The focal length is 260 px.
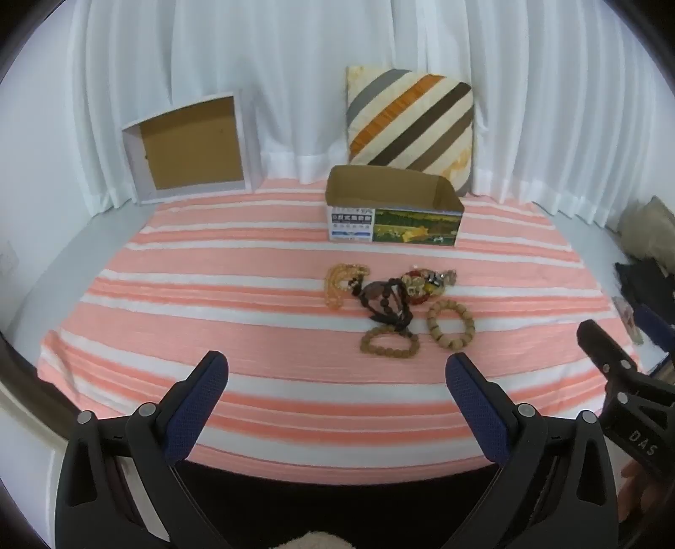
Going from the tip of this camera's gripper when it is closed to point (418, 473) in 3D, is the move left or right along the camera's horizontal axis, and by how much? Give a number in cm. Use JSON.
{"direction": "right", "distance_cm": 9.1}

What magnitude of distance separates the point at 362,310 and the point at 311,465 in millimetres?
235

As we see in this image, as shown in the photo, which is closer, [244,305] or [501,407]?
[501,407]

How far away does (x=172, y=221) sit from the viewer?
60.9 centimetres

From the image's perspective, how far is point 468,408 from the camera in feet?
0.266

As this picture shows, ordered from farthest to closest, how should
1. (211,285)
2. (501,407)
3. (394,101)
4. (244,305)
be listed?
(394,101) → (211,285) → (244,305) → (501,407)

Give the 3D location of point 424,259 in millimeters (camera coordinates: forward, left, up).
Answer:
(488, -173, 39)

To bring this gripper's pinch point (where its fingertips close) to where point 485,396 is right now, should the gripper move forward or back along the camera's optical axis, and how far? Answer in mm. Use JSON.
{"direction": "back", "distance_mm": 59}

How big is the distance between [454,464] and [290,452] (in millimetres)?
186

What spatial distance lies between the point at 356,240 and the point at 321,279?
131mm

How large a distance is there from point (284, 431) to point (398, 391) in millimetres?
145

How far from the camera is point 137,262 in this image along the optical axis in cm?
48.0

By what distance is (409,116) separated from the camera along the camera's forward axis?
1.949ft

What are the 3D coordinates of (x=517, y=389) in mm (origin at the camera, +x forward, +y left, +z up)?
(278, -257, -155)

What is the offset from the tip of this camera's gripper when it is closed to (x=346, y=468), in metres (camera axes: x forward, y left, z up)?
(0.094, -0.012, -0.166)

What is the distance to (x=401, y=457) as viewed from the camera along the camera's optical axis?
23.3cm

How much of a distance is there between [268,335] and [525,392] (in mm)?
383

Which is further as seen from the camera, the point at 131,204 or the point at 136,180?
the point at 131,204

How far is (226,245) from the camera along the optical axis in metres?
0.516

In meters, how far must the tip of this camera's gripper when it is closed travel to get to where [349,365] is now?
0.209

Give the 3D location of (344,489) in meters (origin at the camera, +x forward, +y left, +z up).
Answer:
(0.208, -0.010, -0.219)

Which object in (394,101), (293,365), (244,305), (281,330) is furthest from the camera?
(394,101)

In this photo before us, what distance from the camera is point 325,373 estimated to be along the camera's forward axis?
0.315m

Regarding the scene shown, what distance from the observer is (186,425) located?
66 mm

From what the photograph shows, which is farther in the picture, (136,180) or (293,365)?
(136,180)

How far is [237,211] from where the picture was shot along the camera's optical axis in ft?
2.053

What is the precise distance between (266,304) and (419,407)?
269 millimetres
